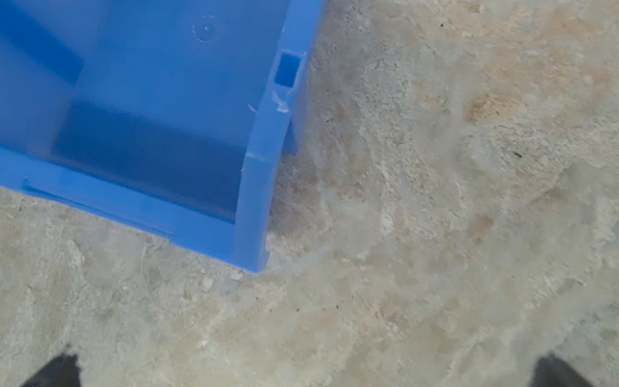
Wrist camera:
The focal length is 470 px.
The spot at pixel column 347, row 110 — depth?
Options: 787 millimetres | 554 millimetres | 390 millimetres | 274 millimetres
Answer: 274 millimetres
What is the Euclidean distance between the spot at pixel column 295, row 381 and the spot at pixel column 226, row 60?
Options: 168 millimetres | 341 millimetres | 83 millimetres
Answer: 168 millimetres
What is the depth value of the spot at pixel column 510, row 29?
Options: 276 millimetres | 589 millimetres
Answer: 276 millimetres
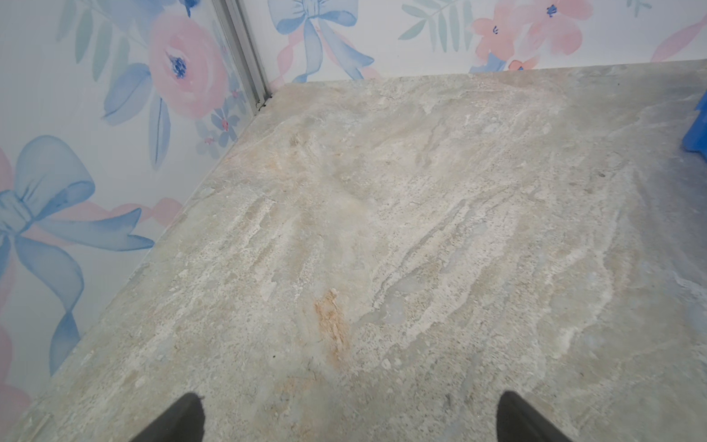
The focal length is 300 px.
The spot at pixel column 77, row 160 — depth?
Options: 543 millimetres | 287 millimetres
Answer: 287 millimetres
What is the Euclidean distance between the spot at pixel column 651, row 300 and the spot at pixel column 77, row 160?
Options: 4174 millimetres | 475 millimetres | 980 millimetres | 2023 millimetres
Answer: 475 millimetres
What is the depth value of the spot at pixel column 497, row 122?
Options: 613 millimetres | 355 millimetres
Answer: 355 millimetres
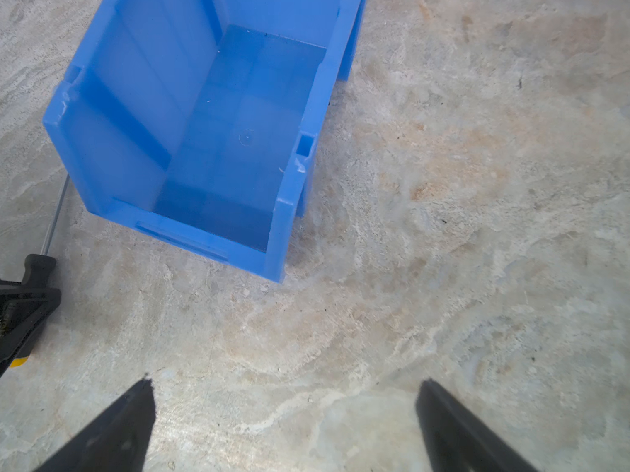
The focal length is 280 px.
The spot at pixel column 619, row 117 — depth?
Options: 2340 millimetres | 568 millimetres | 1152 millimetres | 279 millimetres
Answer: 279 millimetres
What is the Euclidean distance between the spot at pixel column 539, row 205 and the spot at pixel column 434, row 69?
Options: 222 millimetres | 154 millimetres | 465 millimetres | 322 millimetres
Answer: 154 millimetres
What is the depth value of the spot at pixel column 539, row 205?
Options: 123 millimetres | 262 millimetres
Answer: 262 millimetres
